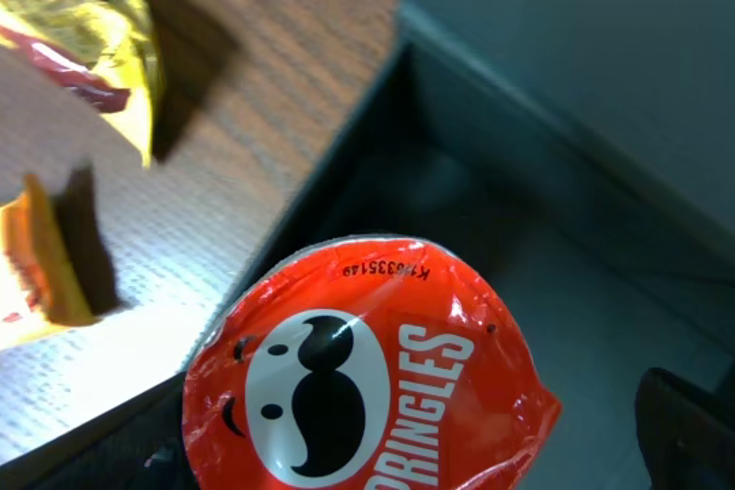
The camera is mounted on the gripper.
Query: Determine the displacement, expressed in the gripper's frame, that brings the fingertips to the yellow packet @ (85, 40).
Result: 109 millimeters to the left / 72 millimeters up / 86 millimeters forward
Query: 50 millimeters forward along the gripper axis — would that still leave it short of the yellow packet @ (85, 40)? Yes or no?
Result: Yes
